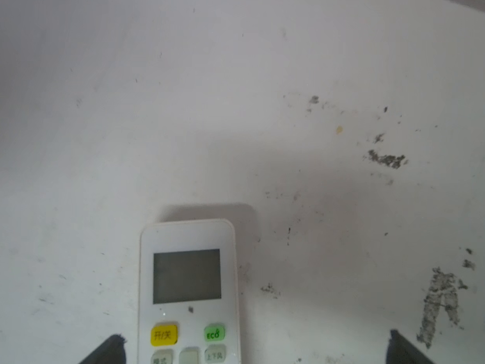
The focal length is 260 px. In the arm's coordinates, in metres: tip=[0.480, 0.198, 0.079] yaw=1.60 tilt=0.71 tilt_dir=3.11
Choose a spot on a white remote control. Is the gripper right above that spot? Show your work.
White remote control: pixel (189, 324)
Spot straight below the gripper: (248, 315)
Error right in the picture: about -0.033 m
Error up in the picture: about -0.001 m
Picture right, in the arm's axes = (cos(yaw), sin(yaw)) = (cos(1.60), sin(1.60)) = (-0.029, 1.000)
Picture up, in the arm's axes = (-sin(yaw), cos(yaw)) = (-1.000, -0.029)
Move = error right * picture right + error up * picture up = -0.033 * (-0.029, 1.000) + (-0.001) * (-1.000, -0.029) = (0.002, -0.033) m
Goal = tip + move = (0.480, 0.198) + (0.002, -0.033) = (0.482, 0.165) m
Length of the move = sqrt(0.002^2 + (-0.033)^2) = 0.033 m
Lined up (within 0.02 m)? 0.033 >= 0.02, so no
